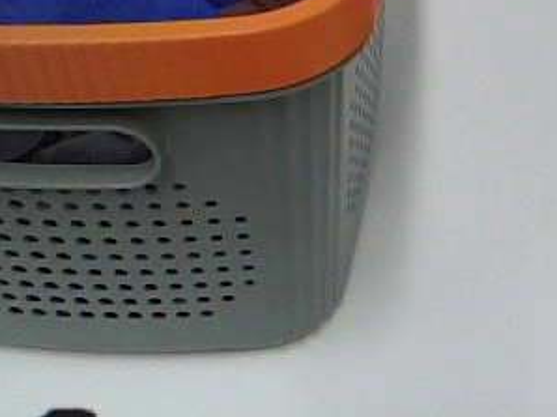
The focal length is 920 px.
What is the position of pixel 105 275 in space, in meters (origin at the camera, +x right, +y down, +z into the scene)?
(-0.070, 0.027, 0.385)

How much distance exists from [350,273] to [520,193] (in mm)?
109

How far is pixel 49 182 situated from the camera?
1.107 ft

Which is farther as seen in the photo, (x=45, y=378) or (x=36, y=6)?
(x=36, y=6)

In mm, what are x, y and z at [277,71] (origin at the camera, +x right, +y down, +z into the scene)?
(0, -43, 294)

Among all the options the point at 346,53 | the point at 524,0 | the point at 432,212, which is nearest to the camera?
the point at 346,53

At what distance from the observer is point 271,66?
0.959 ft

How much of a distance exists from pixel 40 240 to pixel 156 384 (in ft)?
0.314

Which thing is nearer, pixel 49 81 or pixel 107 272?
pixel 49 81

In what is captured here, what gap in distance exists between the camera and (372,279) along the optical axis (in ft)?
1.511

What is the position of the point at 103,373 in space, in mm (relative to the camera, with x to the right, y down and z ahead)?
(-79, 76, 435)

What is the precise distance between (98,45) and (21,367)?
20.7cm

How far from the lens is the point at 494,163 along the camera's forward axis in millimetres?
512

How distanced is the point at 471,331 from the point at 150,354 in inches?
5.99

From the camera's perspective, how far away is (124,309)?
403 mm

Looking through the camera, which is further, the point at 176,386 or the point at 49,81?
the point at 176,386

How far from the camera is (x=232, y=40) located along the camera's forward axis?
0.932ft

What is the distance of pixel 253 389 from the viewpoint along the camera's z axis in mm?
422

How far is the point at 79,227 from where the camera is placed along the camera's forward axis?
36.2cm

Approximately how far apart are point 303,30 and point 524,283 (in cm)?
22.1

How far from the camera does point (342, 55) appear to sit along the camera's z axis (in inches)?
11.99

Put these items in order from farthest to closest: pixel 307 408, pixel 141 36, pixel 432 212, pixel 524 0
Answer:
pixel 524 0 → pixel 432 212 → pixel 307 408 → pixel 141 36
